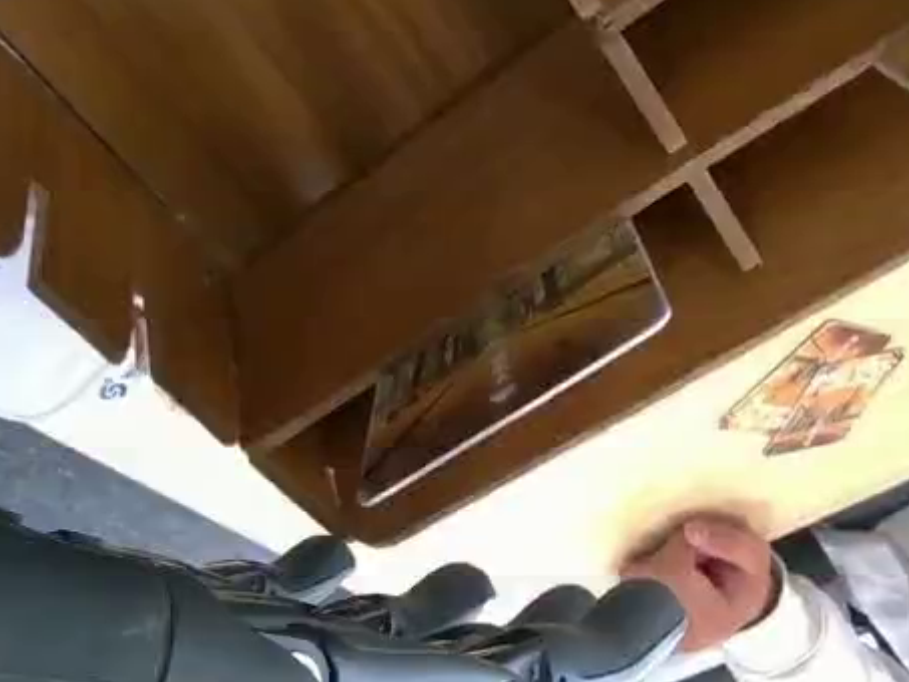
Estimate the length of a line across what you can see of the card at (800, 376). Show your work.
Actual span ≈ 8.6 cm
Edges: (732, 430), (863, 328)
Span in the image = sqrt((863 - 732)^2 + (430 - 328)^2) = 166 px
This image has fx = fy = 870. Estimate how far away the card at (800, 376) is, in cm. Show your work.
Depth = focal length * actual span / span in the image = 870 * 8.6 / 166 = 45.1 cm
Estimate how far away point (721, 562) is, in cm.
55.2
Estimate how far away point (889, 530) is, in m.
0.915
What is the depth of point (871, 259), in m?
0.154
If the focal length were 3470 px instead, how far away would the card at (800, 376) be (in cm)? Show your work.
Depth = focal length * actual span / span in the image = 3470 * 8.6 / 166 = 179.8 cm
